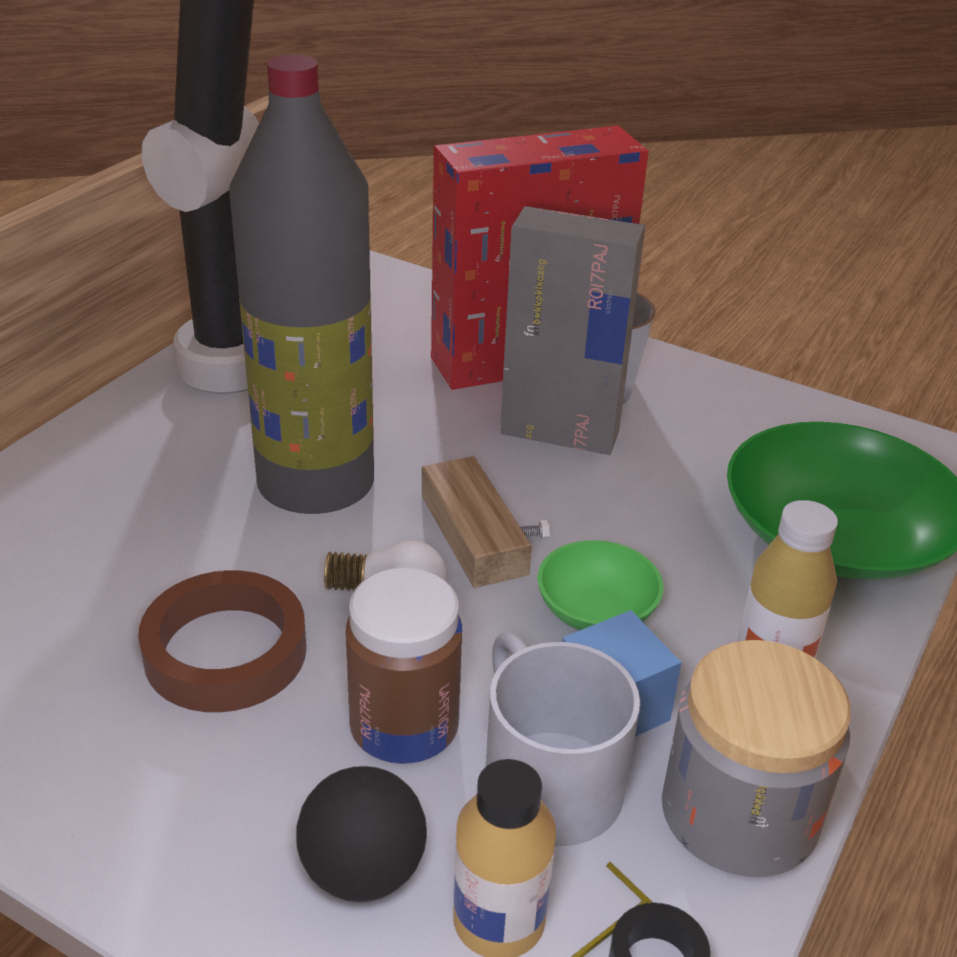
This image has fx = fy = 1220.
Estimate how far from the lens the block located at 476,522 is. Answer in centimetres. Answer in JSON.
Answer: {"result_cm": 83.3}
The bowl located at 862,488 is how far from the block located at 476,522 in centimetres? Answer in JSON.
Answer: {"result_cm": 30.3}
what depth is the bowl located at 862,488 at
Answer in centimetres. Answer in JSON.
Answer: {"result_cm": 91.6}
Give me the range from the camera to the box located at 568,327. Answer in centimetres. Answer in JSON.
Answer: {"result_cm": 89.5}
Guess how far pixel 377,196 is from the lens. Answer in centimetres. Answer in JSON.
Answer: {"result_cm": 297.5}
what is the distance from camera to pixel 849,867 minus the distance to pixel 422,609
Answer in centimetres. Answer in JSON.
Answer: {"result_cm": 82.3}
